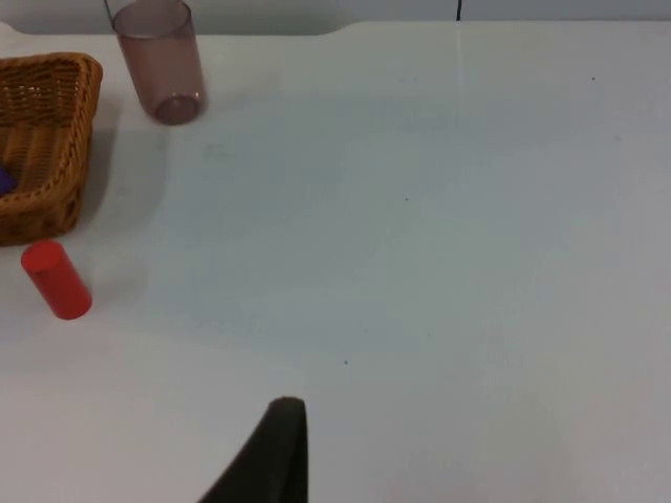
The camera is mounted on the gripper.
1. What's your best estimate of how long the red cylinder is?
62 millimetres
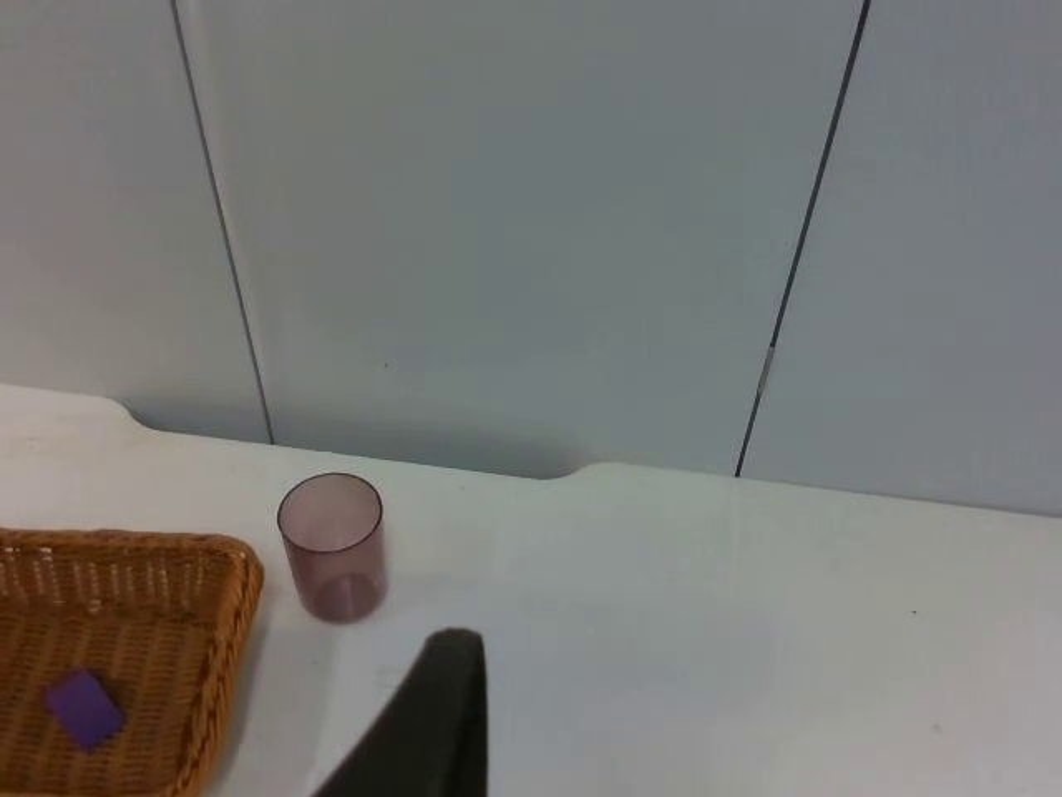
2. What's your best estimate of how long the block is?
47 millimetres
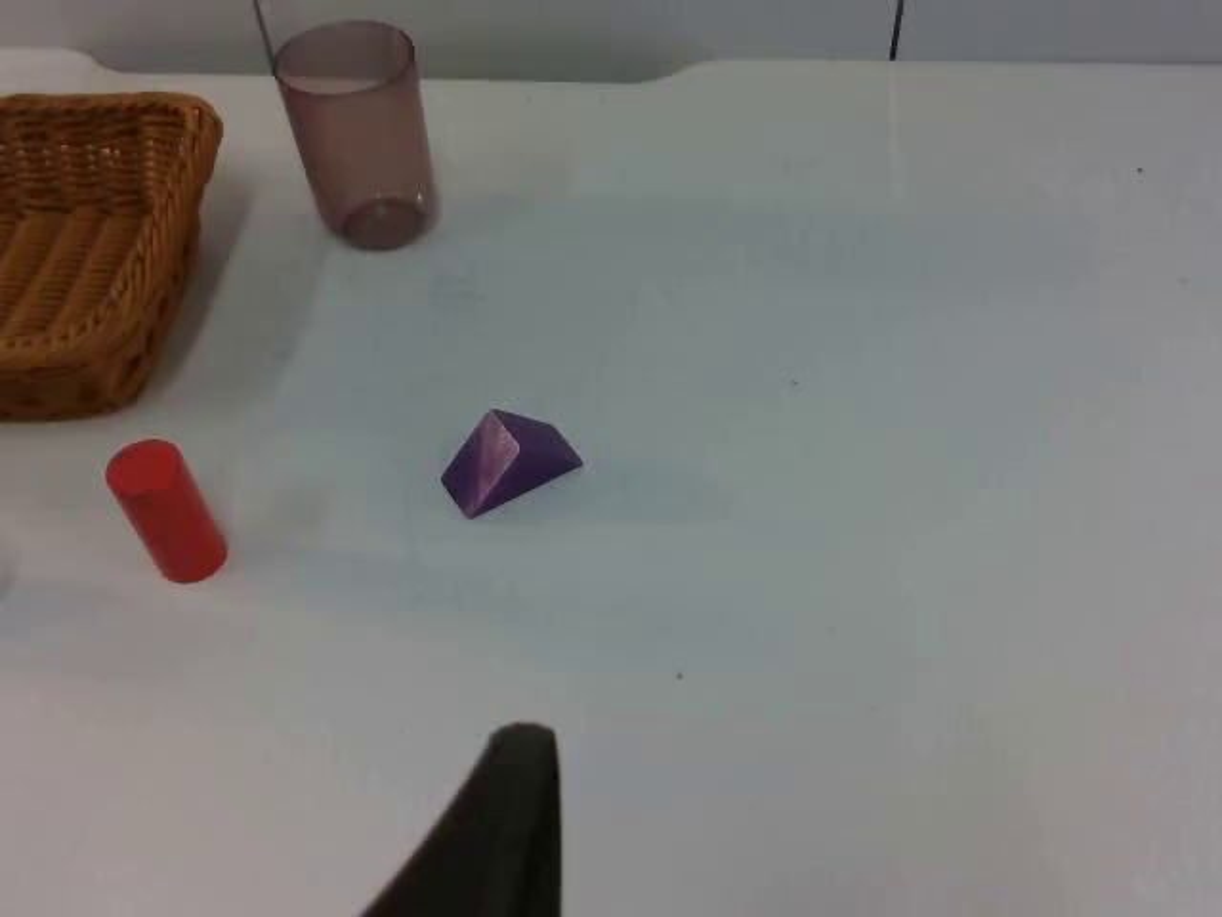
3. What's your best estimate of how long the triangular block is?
56 millimetres
